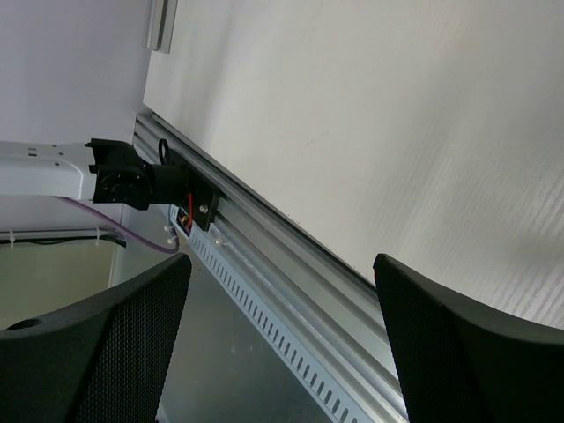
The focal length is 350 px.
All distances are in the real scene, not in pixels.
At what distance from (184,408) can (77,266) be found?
20.03 inches

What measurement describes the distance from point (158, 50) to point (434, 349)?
2.344ft

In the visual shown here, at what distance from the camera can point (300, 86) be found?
37.2 centimetres

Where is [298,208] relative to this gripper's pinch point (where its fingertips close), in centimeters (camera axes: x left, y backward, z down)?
(-1.5, -22.5, -2.3)

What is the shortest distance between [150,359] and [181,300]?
3.2cm

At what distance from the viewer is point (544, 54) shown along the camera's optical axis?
0.682 feet

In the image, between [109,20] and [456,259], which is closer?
[456,259]

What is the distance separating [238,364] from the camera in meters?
0.457

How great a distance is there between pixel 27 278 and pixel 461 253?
960mm

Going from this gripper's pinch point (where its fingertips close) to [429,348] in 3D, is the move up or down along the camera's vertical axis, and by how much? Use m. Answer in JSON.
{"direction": "down", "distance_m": 0.019}

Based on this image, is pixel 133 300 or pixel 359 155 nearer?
pixel 133 300

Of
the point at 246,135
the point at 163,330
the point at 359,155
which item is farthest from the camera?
the point at 246,135

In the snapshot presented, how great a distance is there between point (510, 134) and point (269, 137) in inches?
10.09

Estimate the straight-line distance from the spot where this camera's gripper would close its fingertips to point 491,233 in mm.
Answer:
161

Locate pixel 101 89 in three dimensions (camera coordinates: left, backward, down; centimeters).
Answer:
(37.7, -69.9, -25.5)

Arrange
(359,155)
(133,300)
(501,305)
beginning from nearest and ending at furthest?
1. (133,300)
2. (501,305)
3. (359,155)

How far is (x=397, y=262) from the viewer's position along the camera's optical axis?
130mm

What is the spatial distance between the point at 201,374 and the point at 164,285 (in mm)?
487

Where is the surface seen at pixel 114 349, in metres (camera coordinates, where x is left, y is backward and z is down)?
(0.042, -0.084, 0.033)

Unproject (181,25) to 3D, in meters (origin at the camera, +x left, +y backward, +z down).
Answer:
(0.185, -0.604, -0.334)

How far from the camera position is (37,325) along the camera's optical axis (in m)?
0.071

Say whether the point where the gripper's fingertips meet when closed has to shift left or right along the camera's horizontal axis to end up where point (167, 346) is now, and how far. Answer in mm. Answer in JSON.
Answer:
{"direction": "left", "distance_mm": 40}

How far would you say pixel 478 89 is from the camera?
0.236m

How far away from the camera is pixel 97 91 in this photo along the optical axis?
2.283ft

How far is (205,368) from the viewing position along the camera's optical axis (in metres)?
0.527

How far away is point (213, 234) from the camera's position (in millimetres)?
502

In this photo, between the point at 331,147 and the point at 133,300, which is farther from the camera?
the point at 331,147
